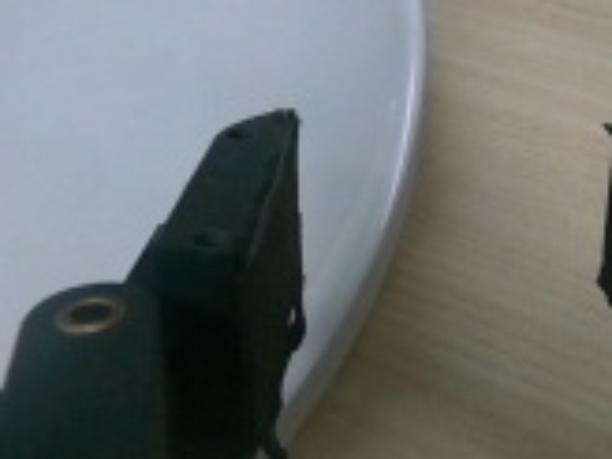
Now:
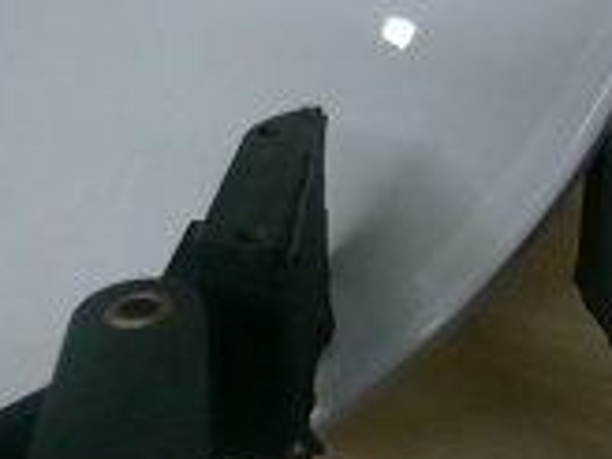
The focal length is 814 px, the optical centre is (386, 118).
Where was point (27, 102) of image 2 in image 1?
hidden
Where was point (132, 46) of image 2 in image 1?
hidden
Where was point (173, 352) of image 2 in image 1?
on the gripper
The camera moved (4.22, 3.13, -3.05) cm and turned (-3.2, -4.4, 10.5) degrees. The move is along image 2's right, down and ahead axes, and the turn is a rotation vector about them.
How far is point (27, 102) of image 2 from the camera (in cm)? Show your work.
Same point in image 1: hidden, so can't triangulate
Estimated depth ≈ 16.3 cm
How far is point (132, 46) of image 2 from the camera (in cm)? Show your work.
Same point in image 1: hidden, so can't triangulate
Estimated depth ≈ 16.1 cm
